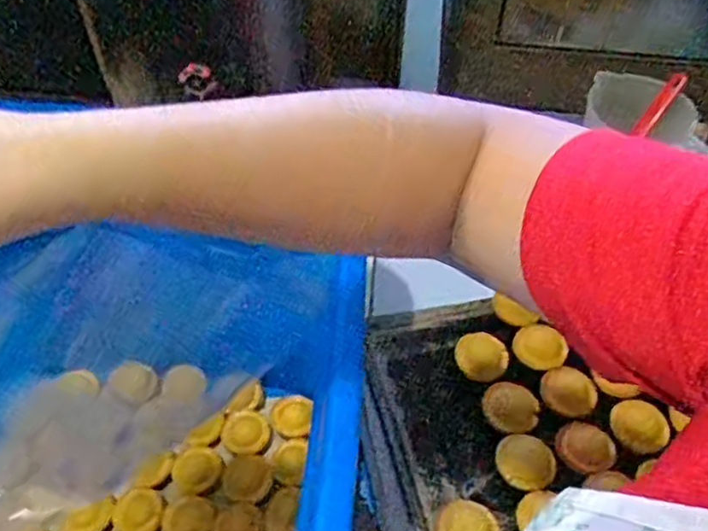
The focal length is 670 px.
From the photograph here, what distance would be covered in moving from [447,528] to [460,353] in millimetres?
207

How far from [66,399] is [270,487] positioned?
0.307 meters

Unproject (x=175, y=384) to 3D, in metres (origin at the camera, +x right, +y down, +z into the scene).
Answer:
(-0.251, 0.168, 0.948)

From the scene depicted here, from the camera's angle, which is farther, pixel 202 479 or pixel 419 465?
pixel 202 479

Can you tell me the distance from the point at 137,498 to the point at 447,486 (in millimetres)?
410

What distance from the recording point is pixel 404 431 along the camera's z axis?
2.504 feet

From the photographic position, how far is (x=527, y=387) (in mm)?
781

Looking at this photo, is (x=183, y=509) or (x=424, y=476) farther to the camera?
(x=183, y=509)

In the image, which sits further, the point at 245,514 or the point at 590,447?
the point at 245,514

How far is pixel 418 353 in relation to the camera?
0.819 metres

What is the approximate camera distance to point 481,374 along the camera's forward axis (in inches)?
31.28

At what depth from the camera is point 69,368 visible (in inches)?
36.12

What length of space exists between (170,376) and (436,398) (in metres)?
0.387

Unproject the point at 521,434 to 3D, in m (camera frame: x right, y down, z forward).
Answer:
(0.189, 0.191, 0.750)

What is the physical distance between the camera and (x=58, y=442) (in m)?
0.910

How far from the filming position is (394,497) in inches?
28.24

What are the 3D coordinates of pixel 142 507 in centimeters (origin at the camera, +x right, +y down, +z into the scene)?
(-27.0, 30.9, 86.1)

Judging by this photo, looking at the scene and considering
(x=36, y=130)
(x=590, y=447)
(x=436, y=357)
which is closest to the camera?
(x=36, y=130)

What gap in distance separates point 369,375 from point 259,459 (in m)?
0.203

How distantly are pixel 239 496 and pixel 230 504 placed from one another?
1.4cm

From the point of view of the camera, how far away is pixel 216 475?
89.2 centimetres

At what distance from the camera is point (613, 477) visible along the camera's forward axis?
706mm

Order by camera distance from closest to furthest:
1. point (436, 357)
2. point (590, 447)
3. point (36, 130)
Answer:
point (36, 130) → point (590, 447) → point (436, 357)
